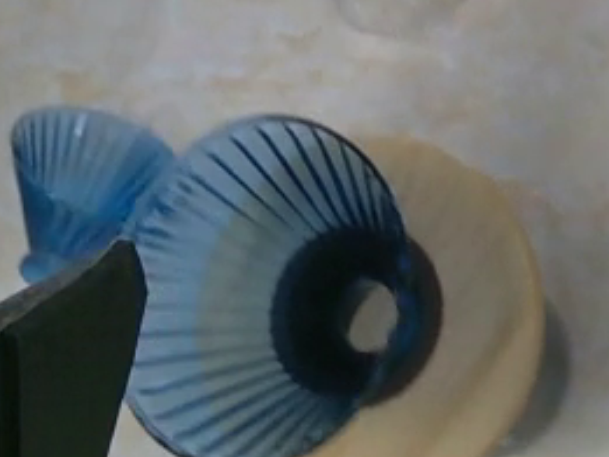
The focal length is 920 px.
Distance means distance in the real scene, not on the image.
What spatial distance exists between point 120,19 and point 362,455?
362 millimetres

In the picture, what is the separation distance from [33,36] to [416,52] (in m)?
0.260

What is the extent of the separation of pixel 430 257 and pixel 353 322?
0.139 feet

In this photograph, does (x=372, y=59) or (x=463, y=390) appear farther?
(x=372, y=59)

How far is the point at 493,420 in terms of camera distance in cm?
27.2

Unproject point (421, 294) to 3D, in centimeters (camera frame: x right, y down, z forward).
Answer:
(3.7, 2.1, 29.0)

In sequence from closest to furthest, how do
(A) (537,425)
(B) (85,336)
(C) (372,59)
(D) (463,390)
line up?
(B) (85,336) < (D) (463,390) < (A) (537,425) < (C) (372,59)

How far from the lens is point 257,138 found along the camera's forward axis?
26.4 centimetres

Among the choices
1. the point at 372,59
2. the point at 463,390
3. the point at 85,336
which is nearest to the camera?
the point at 85,336

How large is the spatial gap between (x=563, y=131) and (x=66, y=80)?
1.011ft

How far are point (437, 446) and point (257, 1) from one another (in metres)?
0.320

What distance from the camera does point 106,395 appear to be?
0.457 ft

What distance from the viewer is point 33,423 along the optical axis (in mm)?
114

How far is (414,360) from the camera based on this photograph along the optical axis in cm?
28.7

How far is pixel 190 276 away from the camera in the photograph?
28.1cm

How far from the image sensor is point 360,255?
308 millimetres

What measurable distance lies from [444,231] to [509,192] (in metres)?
0.152

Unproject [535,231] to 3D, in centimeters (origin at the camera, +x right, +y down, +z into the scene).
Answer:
(10.9, 0.2, 42.2)

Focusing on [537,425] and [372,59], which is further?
[372,59]

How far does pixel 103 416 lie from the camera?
139mm

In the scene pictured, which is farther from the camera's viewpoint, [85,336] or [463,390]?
[463,390]

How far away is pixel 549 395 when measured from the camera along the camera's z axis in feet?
1.328

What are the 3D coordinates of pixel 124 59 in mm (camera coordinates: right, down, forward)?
(-105, -101, 556)
